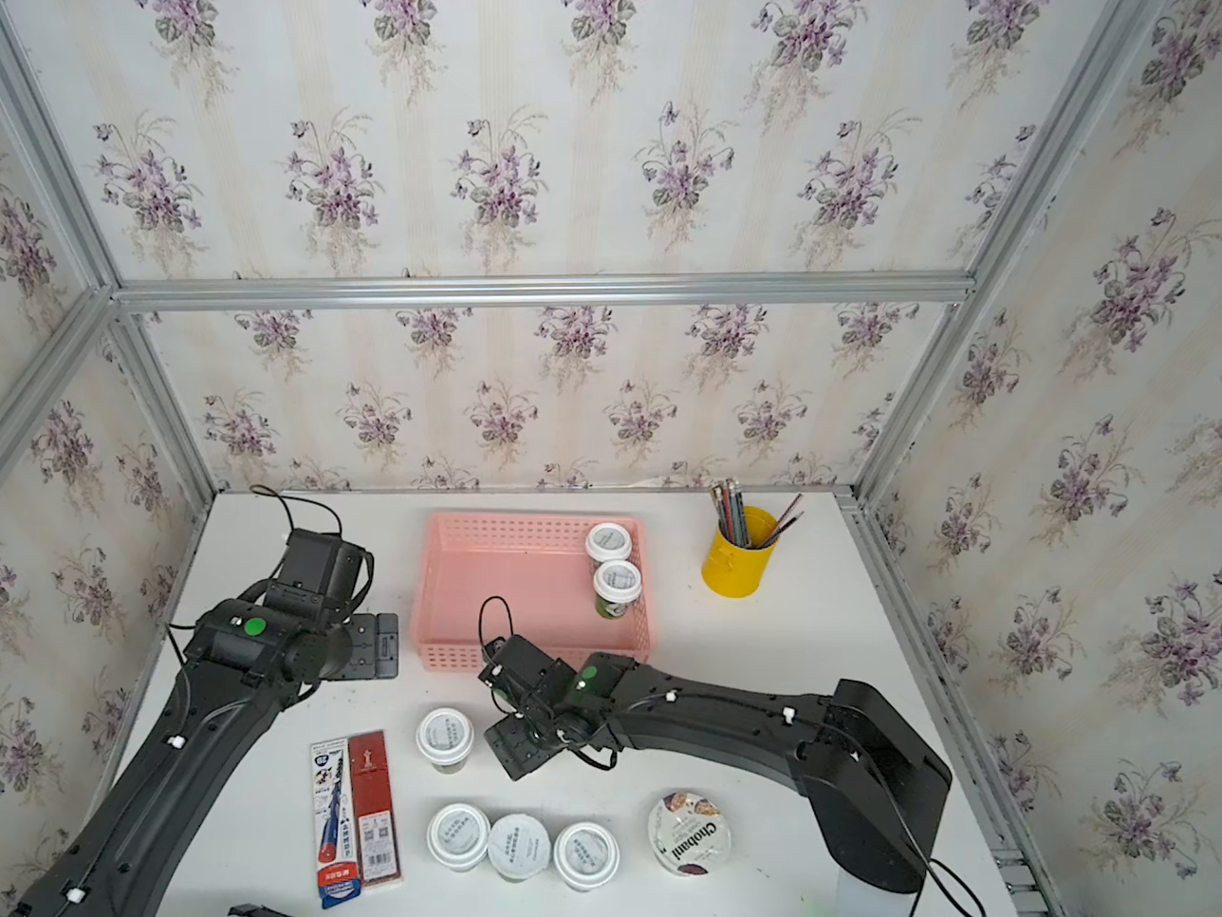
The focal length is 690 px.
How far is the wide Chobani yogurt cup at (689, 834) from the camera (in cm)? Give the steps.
Physical span: about 9.5 cm
Edge pixels: (689, 791), (689, 878)
Apparent span = 878 - 791 = 87 px
Depth = focal length * physical span / apparent span = 690 * 9.5 / 87 = 75.3 cm
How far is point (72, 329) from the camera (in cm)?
86.7
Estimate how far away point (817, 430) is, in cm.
119.8
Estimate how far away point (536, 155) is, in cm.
86.9
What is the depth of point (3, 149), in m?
0.777
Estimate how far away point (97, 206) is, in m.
0.883
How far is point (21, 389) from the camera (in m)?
0.787
